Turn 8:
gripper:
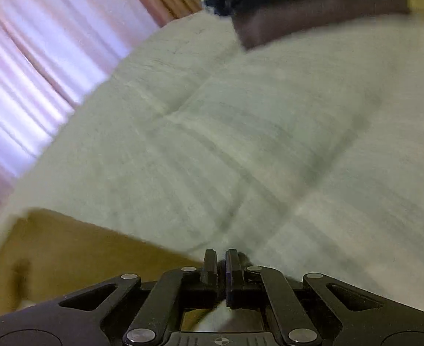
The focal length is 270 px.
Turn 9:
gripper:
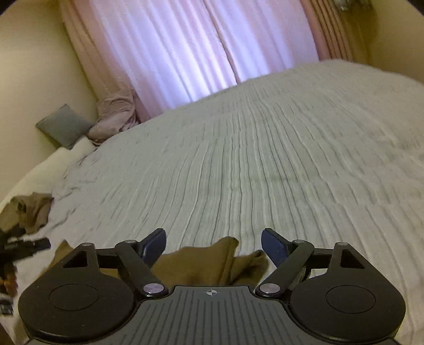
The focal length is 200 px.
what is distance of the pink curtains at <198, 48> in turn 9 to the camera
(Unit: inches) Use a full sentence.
Measured from the camera, the pink curtains at <198, 48> in turn 9 is 57.7 in away.
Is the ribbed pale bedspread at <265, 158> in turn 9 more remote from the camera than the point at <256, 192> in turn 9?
yep
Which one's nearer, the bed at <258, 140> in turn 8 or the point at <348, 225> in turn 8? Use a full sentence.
Weighing the bed at <258, 140> in turn 8 against the point at <348, 225> in turn 8 for camera distance, the nearer is the point at <348, 225> in turn 8.
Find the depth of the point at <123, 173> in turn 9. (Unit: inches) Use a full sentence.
The camera sees the point at <123, 173> in turn 9 at a depth of 26.5 in.
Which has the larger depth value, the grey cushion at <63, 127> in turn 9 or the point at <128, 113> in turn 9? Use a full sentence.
Measured from the camera, the farther of the grey cushion at <63, 127> in turn 9 and the point at <128, 113> in turn 9 is the point at <128, 113> in turn 9.
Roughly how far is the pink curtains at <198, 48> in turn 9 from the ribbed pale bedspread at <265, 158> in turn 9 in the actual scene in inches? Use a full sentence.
The pink curtains at <198, 48> in turn 9 and the ribbed pale bedspread at <265, 158> in turn 9 sit about 63.1 in from each other.
